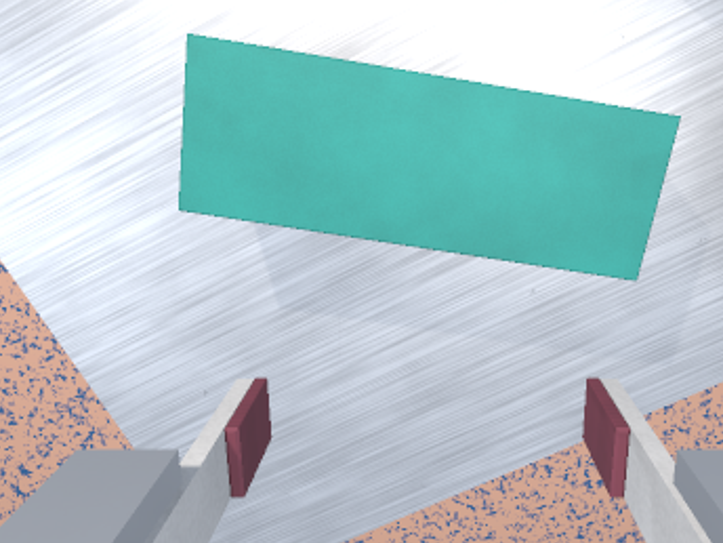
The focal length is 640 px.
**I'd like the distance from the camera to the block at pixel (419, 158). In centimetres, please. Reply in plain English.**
About 21.9cm.

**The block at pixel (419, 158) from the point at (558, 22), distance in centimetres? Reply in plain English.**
Best guess: 11.4cm.

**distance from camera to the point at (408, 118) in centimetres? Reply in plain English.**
Around 21.6cm.

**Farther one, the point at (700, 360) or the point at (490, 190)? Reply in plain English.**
The point at (700, 360) sits farther back.

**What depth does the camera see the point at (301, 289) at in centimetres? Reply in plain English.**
32.3cm, roughly.

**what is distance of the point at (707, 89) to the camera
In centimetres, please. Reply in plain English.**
The point at (707, 89) sits about 28.0cm away.

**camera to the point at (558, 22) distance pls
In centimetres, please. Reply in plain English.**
Roughly 27.9cm from the viewpoint.

